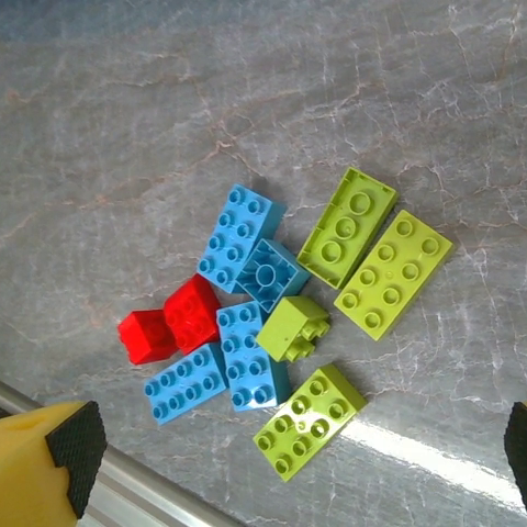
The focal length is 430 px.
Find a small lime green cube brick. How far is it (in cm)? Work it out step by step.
Position in the image: (295, 323)
Endpoints: (273, 359), (313, 301)
Apparent size = √((313 − 273)² + (359 − 301)²) = 70 px
Real size ≈ 4.1 cm
Depth = focal length × real size / apparent size = 430 × 4.1 / 70 = 25.2 cm
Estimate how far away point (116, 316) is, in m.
0.34
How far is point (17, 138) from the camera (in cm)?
41.6
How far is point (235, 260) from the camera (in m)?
0.26
